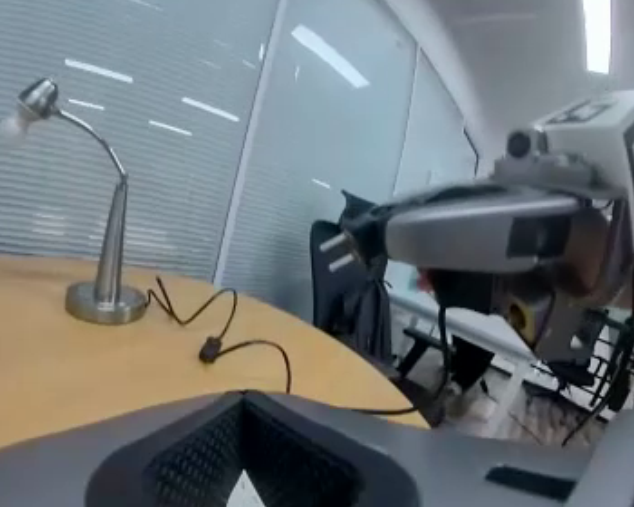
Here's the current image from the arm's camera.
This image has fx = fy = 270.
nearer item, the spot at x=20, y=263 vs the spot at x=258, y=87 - the spot at x=20, y=263
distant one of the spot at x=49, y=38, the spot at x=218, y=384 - the spot at x=49, y=38
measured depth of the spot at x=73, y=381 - 20.3 cm
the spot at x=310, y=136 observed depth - 114.9 cm
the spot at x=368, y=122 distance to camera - 142.2 cm
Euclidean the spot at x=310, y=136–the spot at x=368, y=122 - 45.4 cm
